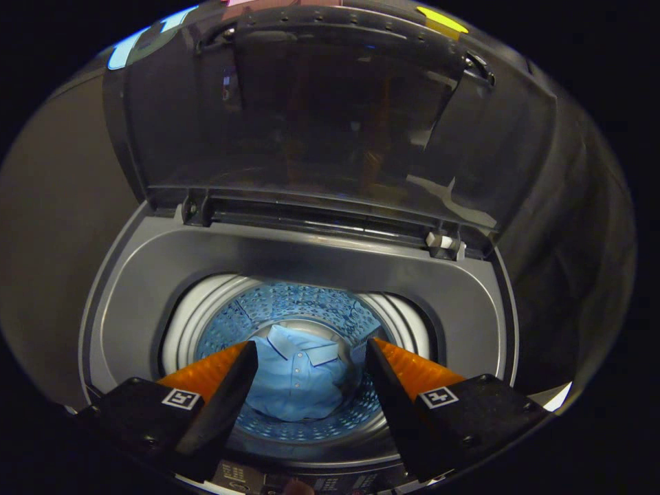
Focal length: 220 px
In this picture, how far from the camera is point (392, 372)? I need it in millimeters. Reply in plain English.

In camera coordinates, point (392, 372) has a depth of 102 millimeters.

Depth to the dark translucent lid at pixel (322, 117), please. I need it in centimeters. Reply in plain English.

The depth of the dark translucent lid at pixel (322, 117) is 13.8 centimeters.

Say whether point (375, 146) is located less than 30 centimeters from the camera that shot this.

yes

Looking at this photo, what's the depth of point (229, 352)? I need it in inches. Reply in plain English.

From the lens, point (229, 352) is about 4.7 inches away.

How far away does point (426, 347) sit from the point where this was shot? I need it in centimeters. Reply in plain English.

Point (426, 347) is at a depth of 21.8 centimeters.

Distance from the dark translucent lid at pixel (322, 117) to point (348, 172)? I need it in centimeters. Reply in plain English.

The segment joining point (348, 172) and the dark translucent lid at pixel (322, 117) has a length of 5.7 centimeters.

